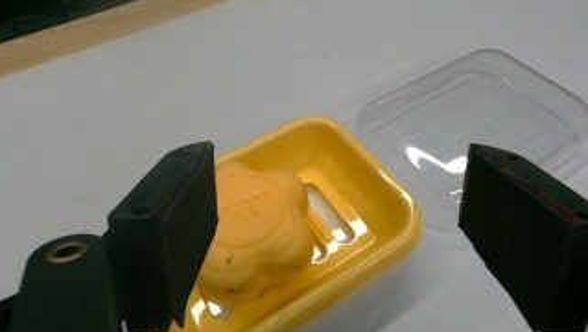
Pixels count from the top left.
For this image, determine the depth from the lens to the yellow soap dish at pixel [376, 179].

The yellow soap dish at pixel [376, 179] is at a depth of 20 centimeters.

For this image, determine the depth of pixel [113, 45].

Pixel [113, 45] is at a depth of 33 centimeters.

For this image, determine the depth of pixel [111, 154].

Pixel [111, 154] is at a depth of 26 centimeters.

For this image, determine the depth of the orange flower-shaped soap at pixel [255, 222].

The orange flower-shaped soap at pixel [255, 222] is at a depth of 17 centimeters.

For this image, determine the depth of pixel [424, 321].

Pixel [424, 321] is at a depth of 19 centimeters.

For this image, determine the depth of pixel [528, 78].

Pixel [528, 78] is at a depth of 29 centimeters.

